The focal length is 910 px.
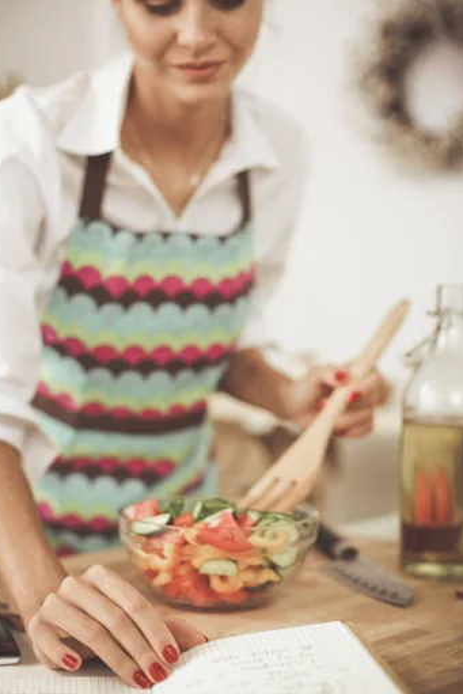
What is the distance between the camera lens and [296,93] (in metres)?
1.72

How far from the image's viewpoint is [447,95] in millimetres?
1264

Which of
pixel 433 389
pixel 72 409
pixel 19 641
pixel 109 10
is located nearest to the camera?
pixel 19 641

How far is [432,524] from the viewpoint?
0.92 metres

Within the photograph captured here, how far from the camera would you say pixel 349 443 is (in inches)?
88.7

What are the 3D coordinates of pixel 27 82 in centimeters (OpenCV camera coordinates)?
(-38, -49, 168)

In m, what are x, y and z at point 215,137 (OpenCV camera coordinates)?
(-0.02, -0.27, 1.16)

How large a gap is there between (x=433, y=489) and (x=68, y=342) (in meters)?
0.46

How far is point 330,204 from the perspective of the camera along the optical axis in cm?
180

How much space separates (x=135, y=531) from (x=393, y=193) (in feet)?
3.00

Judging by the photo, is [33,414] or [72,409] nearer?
[33,414]

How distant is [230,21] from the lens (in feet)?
3.09

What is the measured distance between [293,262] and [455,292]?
1.08 meters

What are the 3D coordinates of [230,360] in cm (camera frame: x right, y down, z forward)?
(0, 2, 130)

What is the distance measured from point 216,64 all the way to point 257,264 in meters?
0.37

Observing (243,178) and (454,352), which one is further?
(243,178)

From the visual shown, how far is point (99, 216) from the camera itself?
1.04m

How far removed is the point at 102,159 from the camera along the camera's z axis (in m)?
1.03

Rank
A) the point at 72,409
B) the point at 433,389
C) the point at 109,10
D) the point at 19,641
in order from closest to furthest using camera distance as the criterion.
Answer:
the point at 19,641
the point at 433,389
the point at 72,409
the point at 109,10

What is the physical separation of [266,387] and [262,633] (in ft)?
1.90

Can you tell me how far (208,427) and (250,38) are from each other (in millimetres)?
543

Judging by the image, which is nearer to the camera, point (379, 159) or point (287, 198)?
point (287, 198)

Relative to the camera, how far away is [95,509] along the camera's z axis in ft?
3.78
